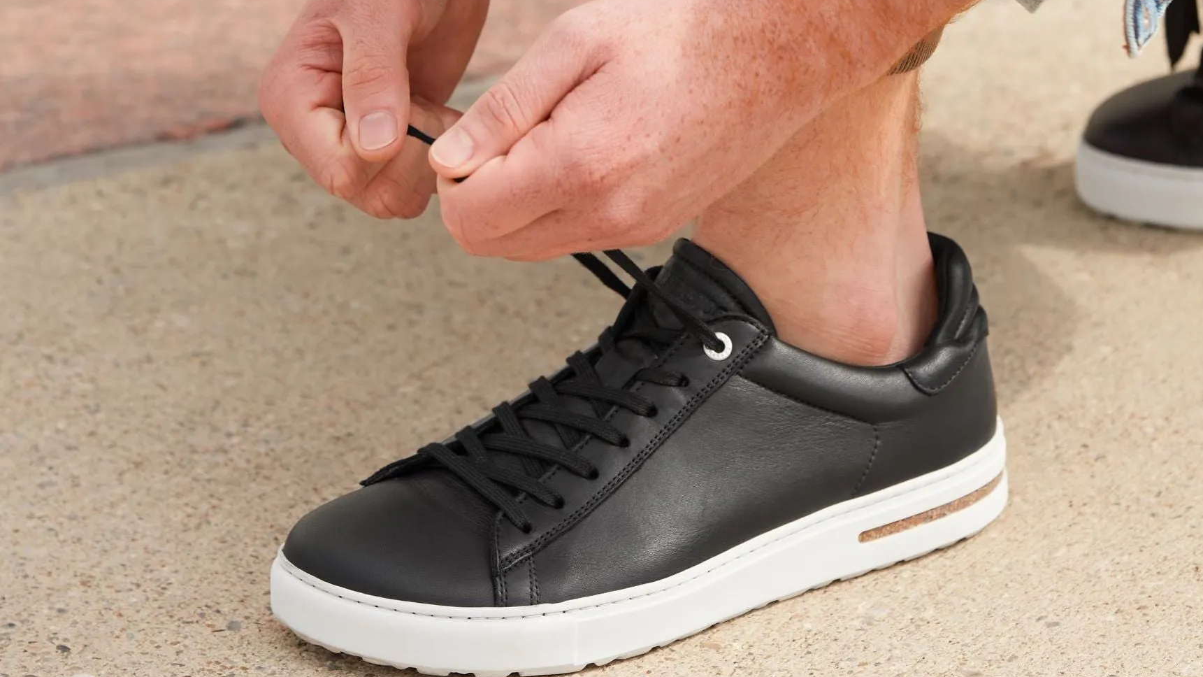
In camera coordinates, the spot at <723, 545> has a depth of 953 millimetres.
The black sneaker at <653, 486> lies at roughly 949 millimetres from the camera.
Relative to the camera, the white rubber sole at <663, 600> sits at a depth of 937 millimetres.
The distance of the black sneaker at <653, 486> from the white rubber sole at <663, 600> is about 40 millimetres.
Of the pair the spot at <142, 212> and the spot at <320, 552>, the one farther out is the spot at <142, 212>.
